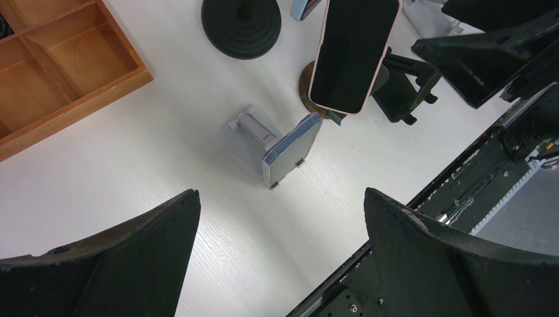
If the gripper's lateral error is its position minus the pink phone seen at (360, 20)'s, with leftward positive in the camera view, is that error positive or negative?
Positive
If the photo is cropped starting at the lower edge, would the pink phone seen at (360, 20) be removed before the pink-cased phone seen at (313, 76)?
No
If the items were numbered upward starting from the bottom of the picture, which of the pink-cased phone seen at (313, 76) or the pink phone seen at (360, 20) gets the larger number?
The pink phone
